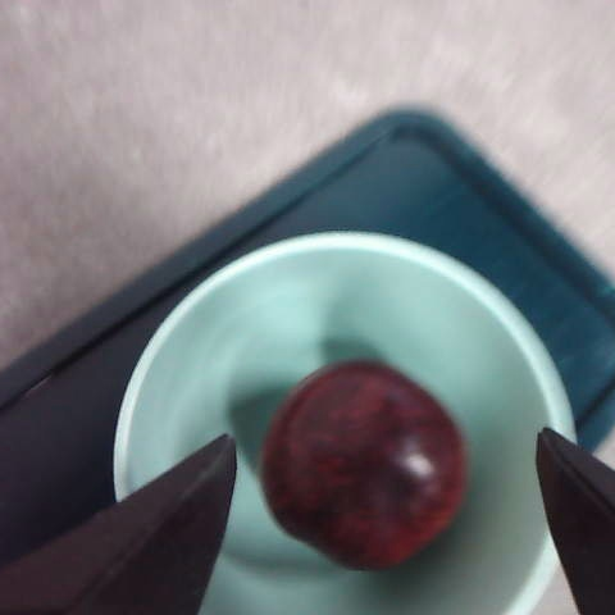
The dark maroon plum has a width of 5.7 centimeters.
